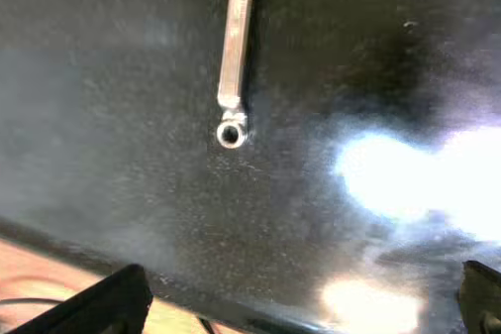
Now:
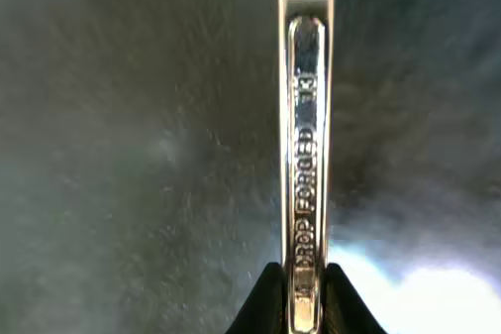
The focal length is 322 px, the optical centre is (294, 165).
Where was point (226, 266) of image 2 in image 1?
[181, 69]
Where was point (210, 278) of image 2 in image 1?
[169, 88]
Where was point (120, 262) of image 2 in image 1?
[85, 95]
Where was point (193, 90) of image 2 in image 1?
out of view
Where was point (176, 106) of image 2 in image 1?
out of view
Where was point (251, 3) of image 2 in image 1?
out of view
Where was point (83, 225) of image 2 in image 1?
[41, 67]
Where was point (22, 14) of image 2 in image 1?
out of view
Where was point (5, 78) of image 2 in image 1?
out of view
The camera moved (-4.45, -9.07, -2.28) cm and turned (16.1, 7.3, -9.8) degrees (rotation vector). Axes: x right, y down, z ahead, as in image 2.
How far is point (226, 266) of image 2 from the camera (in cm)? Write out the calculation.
Match in image 1: (181, 69)
Lens distortion: small
With the camera's turn undone = (181, 69) rotated by (-16.1, -7.3, 9.8) degrees = (150, 138)
Shift in y = 138 - 266 = -128 px
Pixels from centre = 138 - 165 = -27 px
Depth = (focal length × move down - pixels from centre × move ahead) / shift = (322 × (-9.07) - (-27) × (-2.28)) / (-128) = (-2920.54 - 61.56) / (-128) = -2982.1 / (-128) = 23.3 cm
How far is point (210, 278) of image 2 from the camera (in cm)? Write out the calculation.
Match in image 1: (169, 88)
Lens distortion: small
With the camera's turn undone = (169, 88) rotated by (-16.1, -7.3, 9.8) degrees = (133, 154)
Shift in y = 154 - 278 = -124 px
Pixels from centre = 154 - 165 = -11 px
Depth = (focal length × move down - pixels from centre × move ahead) / shift = (322 × (-9.07) - (-11) × (-2.28)) / (-124) = (-2920.54 - 25.08) / (-124) = -2945.62 / (-124) = 23.8 cm
